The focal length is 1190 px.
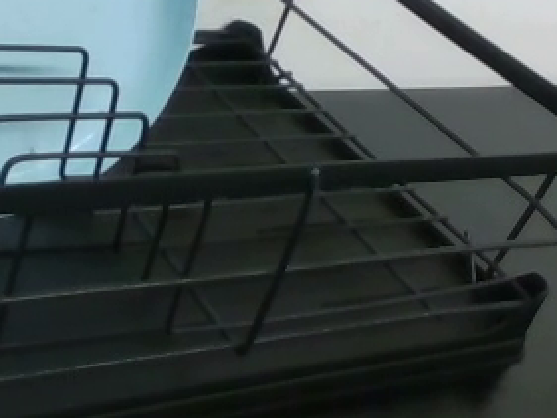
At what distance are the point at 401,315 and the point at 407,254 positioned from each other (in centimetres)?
4.6

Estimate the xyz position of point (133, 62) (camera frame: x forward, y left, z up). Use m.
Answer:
(0.620, 0.075, 0.077)

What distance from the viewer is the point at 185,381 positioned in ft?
1.76

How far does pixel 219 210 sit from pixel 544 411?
20.2 cm

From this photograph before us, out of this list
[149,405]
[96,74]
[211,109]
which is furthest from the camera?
[211,109]

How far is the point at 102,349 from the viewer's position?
0.54 meters

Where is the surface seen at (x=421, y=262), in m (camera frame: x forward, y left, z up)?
(0.699, -0.081, -0.031)

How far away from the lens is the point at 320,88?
89.5 centimetres

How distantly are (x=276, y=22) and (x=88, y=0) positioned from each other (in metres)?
0.28

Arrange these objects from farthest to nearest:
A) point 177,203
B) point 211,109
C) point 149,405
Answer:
point 211,109
point 149,405
point 177,203

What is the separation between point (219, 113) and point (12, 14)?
0.602ft

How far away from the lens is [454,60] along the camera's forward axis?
97.1cm

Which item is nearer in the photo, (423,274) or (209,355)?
(209,355)

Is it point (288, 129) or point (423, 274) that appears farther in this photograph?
point (288, 129)

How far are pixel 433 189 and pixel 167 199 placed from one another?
0.40m

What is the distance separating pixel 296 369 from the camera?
0.57m

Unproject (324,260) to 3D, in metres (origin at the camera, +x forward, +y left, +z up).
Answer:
(0.668, -0.025, -0.029)

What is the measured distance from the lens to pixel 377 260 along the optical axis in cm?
65.9

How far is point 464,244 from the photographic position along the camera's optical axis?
0.69 meters

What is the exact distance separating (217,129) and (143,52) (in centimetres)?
14.3

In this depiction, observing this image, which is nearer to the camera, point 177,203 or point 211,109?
point 177,203

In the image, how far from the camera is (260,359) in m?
0.57

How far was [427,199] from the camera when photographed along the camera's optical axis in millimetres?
793
